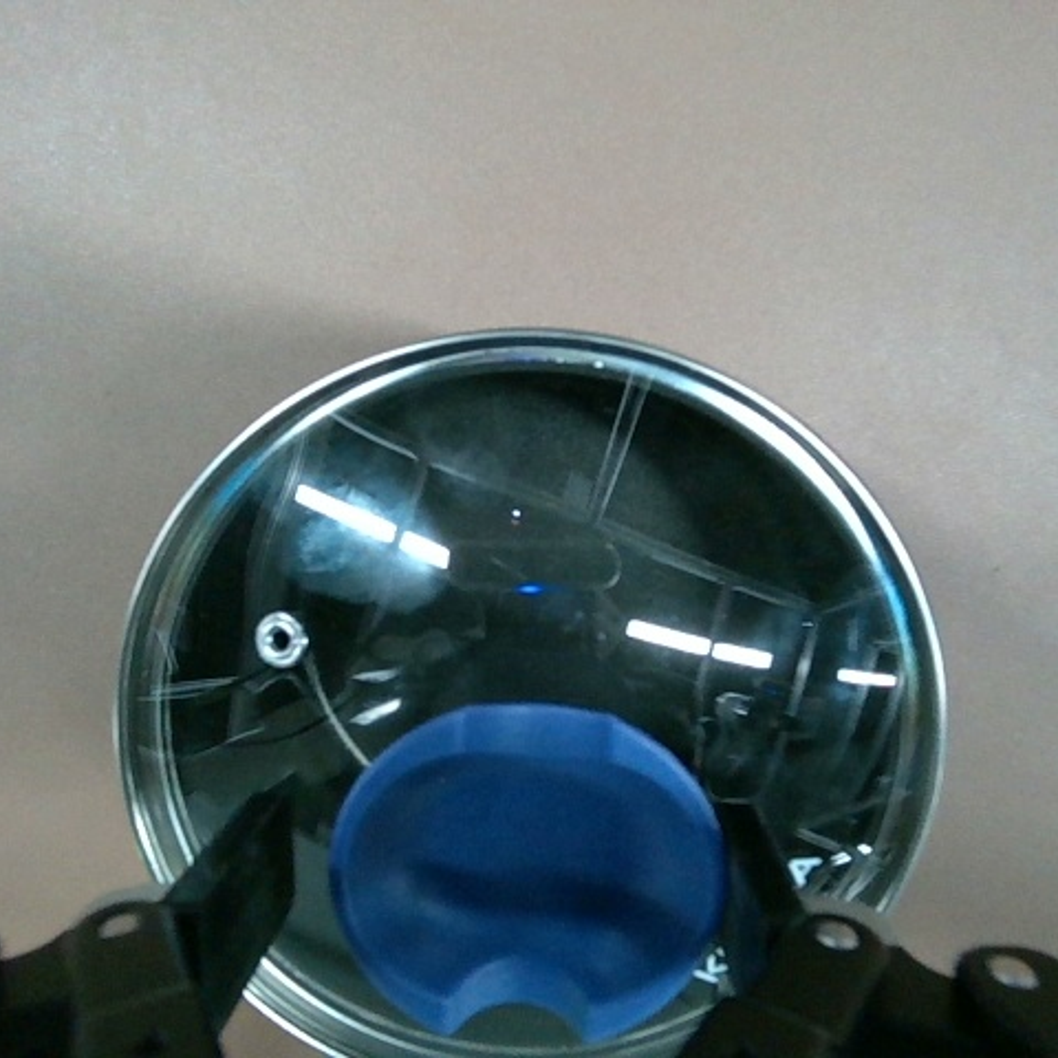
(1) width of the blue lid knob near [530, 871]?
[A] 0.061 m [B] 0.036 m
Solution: A
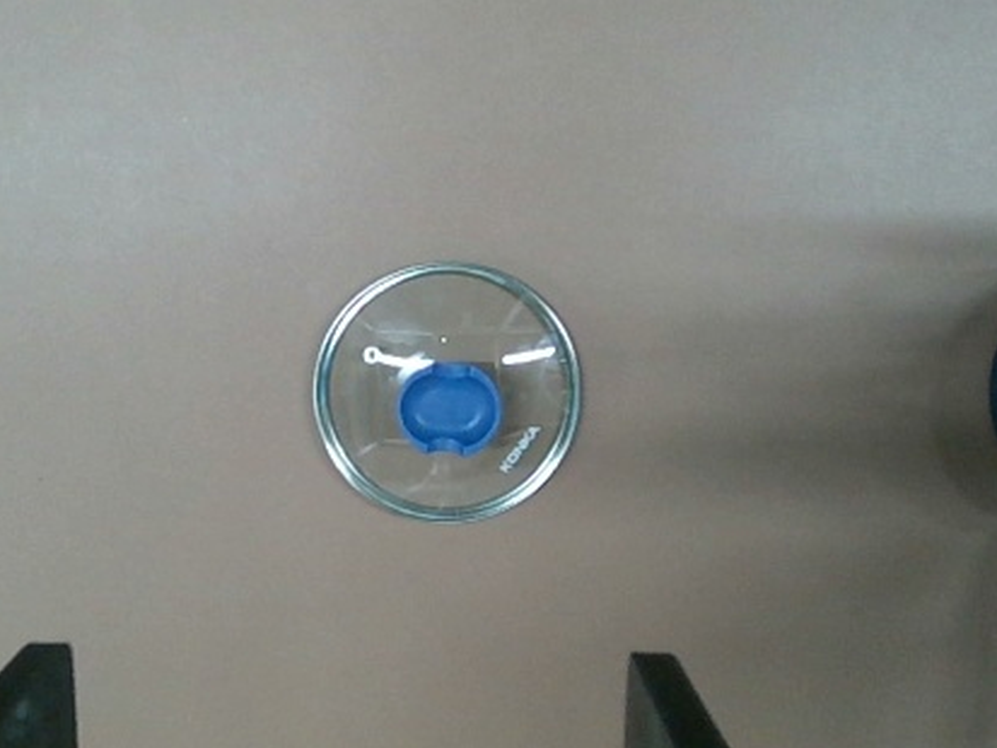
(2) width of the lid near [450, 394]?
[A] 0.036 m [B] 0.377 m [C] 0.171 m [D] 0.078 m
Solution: C
